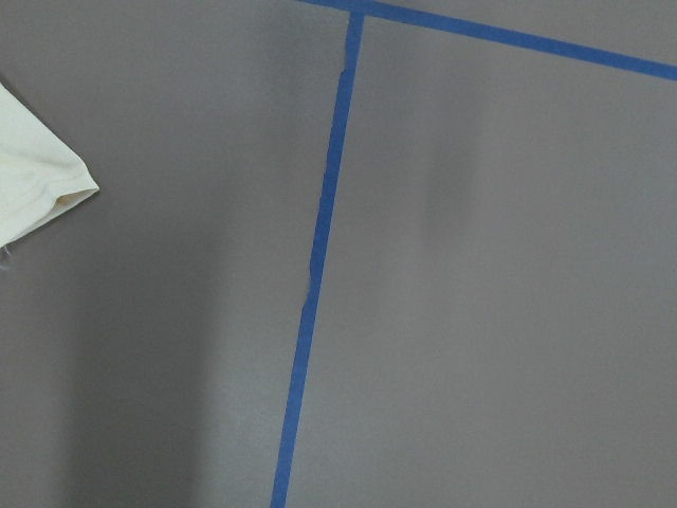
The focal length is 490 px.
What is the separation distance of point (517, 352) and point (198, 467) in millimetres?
234

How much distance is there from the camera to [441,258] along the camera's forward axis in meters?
0.340

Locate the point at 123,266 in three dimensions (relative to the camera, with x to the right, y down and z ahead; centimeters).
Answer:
(-14.1, 0.9, 31.8)

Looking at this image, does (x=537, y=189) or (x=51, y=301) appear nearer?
(x=51, y=301)

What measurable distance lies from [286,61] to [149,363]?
0.717ft

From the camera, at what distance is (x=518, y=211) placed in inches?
13.55

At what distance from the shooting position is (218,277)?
12.78 inches

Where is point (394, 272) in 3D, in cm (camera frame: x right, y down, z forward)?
(3.7, 1.4, 33.7)

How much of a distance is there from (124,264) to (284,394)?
5.36 inches

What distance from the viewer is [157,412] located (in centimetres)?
32.4

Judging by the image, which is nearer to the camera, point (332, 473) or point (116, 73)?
point (116, 73)

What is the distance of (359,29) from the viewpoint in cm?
32.7

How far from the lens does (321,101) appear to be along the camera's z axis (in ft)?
1.072

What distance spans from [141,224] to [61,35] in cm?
12.9

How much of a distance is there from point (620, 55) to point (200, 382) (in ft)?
1.218

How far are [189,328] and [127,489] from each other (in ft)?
0.376

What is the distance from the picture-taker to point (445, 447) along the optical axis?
34.6cm

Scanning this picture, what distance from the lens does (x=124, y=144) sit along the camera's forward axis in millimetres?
315

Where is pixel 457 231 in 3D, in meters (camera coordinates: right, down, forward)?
(0.082, -0.015, 0.340)

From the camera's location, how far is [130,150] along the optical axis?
0.316m
